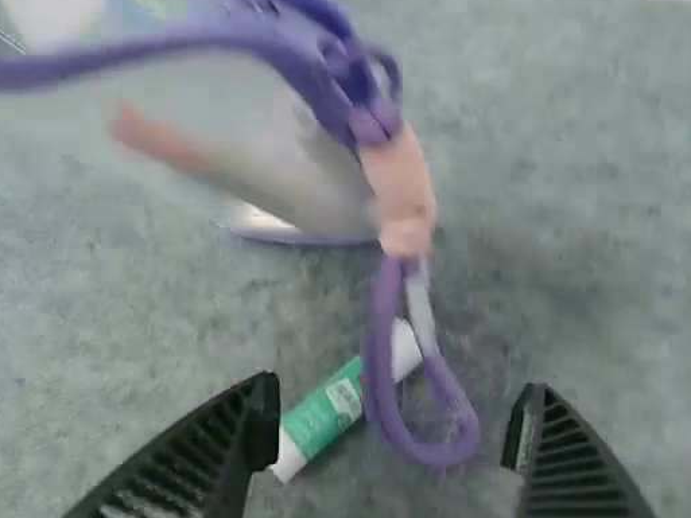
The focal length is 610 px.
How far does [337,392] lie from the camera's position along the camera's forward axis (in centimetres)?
24.4

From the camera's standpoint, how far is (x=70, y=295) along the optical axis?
34.3 centimetres

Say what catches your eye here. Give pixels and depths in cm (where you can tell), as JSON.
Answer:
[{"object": "purple strap", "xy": [381, 338]}, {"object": "glue stick", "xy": [322, 412], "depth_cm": 24.1}]

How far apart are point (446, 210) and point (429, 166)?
38 millimetres

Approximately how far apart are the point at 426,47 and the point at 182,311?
0.830 ft

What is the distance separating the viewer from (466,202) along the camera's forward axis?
0.323m

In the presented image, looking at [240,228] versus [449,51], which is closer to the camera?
[240,228]

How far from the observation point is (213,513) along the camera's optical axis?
8.4 cm

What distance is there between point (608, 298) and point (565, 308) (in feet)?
0.061

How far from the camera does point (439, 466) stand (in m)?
0.233

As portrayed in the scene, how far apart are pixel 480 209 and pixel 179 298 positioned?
16.6 cm

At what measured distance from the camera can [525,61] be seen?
394 mm

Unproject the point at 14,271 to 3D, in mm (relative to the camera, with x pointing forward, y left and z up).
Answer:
(370, 204, -7)

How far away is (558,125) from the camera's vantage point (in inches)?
13.65

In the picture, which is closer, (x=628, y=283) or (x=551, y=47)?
(x=628, y=283)

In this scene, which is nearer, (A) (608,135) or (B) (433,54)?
(A) (608,135)

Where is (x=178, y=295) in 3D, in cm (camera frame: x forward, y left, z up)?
(32.4, 9.0, -2.0)

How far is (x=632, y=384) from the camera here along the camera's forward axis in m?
0.238
